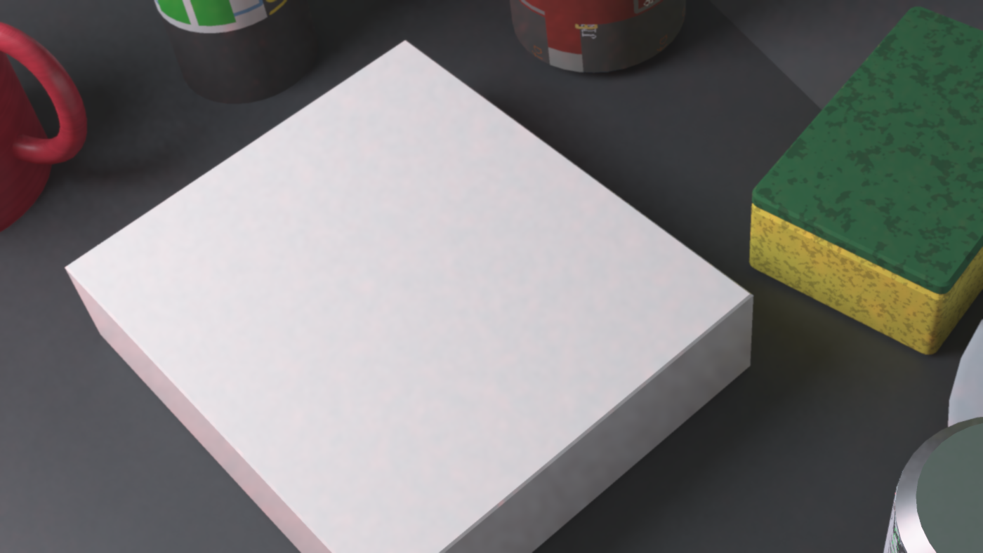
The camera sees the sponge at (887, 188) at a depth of 504 millimetres.
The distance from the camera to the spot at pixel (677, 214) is 560 millimetres.
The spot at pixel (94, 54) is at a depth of 653 millimetres.
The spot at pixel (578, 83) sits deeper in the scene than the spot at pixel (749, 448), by 116 millimetres.
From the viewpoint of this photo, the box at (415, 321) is 490 millimetres away.
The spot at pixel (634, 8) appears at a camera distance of 580 millimetres.
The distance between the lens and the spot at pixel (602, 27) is 584 millimetres.
